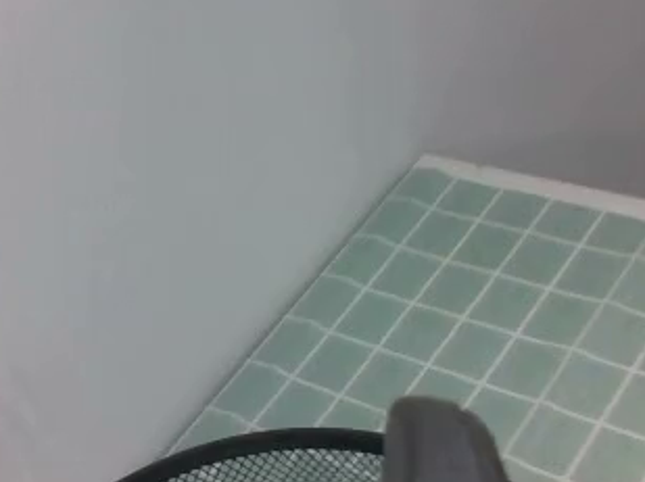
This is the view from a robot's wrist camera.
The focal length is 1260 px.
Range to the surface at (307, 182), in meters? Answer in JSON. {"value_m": 0.859}
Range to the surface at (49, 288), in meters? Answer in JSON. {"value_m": 0.678}
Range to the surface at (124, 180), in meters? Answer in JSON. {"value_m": 0.707}
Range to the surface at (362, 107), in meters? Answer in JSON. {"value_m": 0.889}
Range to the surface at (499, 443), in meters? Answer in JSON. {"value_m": 0.790}
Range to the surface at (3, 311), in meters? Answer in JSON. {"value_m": 0.655}
